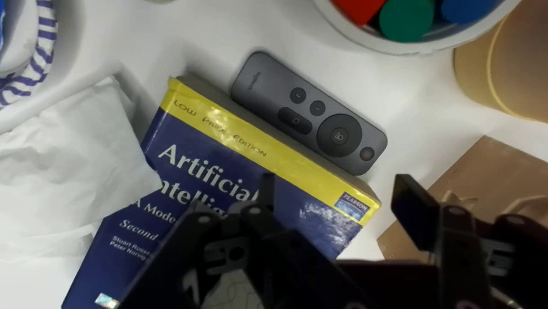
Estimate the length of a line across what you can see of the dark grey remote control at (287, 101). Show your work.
Real size: about 14.1 cm
Endpoints: (240, 69), (375, 161)
Size in pixels = sqrt((375 - 240)^2 + (161 - 69)^2) = 163 px
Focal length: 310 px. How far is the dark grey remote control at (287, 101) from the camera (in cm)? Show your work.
Depth = focal length * real size / size in pixels = 310 * 14.1 / 163 = 26.8 cm
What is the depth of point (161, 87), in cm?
26.2
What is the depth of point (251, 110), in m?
0.262
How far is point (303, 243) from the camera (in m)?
0.096
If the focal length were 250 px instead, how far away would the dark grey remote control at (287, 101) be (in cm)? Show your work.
Depth = focal length * real size / size in pixels = 250 * 14.1 / 163 = 21.6 cm
